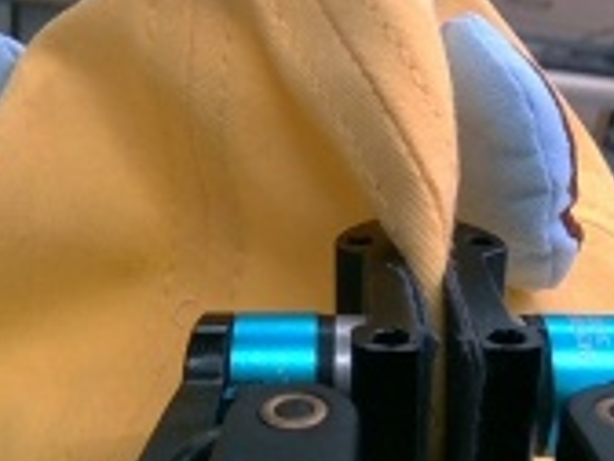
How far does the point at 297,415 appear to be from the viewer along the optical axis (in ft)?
0.23

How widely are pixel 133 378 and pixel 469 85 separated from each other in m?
0.07

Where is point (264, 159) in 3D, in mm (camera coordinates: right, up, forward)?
(-6, 11, 126)

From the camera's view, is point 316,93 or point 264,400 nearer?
point 264,400

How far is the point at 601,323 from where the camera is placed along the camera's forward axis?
0.279 feet

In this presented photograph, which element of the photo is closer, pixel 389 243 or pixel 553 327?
pixel 553 327

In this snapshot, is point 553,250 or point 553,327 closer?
point 553,327

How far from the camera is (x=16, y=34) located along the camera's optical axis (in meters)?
2.89

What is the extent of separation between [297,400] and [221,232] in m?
0.06

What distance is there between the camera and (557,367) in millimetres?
82

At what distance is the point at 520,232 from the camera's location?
119 millimetres

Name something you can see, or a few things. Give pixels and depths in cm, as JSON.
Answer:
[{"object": "blue ear", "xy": [509, 122], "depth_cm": 11.9}]

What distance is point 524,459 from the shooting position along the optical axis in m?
0.08

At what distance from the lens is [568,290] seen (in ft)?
0.42

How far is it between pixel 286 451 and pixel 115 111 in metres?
0.09

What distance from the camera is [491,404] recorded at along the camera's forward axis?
0.08 meters

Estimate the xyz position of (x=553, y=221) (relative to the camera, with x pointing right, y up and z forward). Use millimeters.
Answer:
(37, 1, 118)
